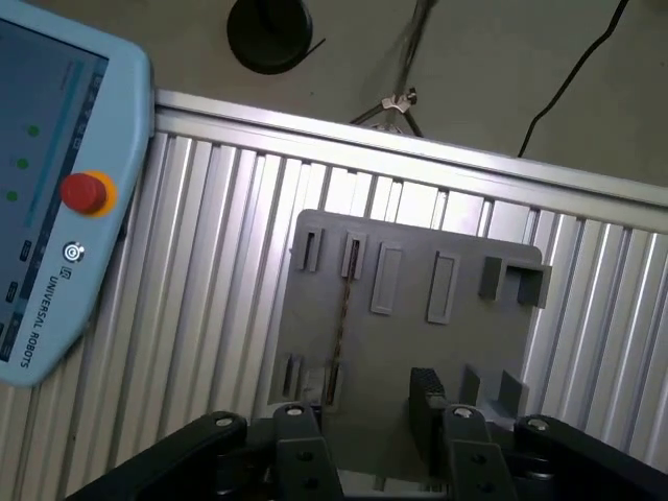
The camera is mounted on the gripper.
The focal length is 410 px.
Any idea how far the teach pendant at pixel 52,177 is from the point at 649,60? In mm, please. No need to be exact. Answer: roughly 1398mm
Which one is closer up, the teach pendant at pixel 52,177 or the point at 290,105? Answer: the teach pendant at pixel 52,177
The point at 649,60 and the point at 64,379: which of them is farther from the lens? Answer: the point at 649,60
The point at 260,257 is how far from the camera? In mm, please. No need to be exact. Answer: roughly 354mm
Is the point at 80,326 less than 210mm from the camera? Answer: no
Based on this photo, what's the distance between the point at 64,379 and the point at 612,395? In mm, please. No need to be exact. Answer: roughly 479mm
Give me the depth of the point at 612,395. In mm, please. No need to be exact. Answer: roughly 350mm
